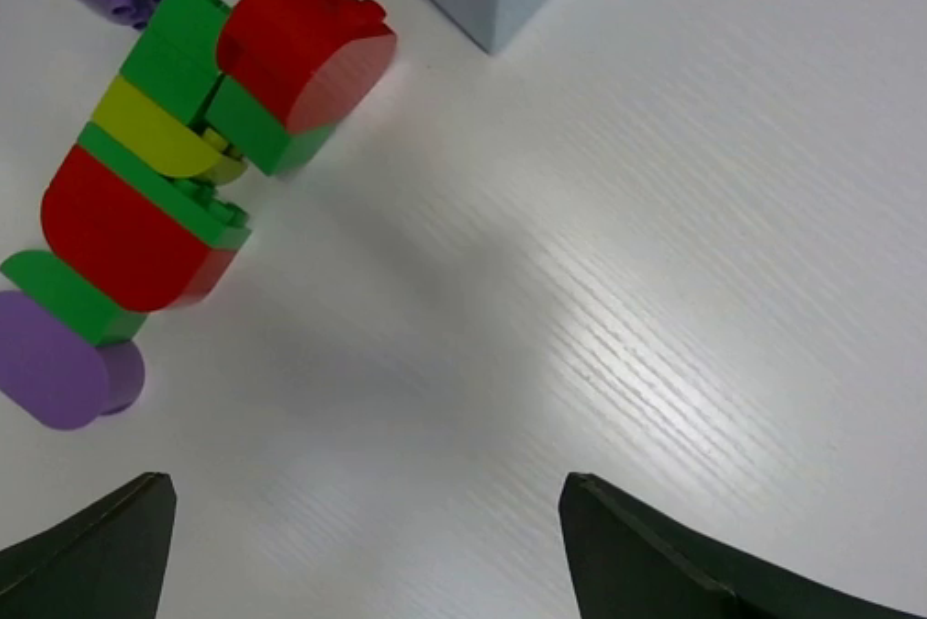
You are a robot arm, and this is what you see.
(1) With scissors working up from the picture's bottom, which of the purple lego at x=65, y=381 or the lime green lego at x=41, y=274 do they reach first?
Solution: The purple lego.
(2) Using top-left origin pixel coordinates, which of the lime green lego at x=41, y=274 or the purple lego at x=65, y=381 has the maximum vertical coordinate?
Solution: The purple lego.
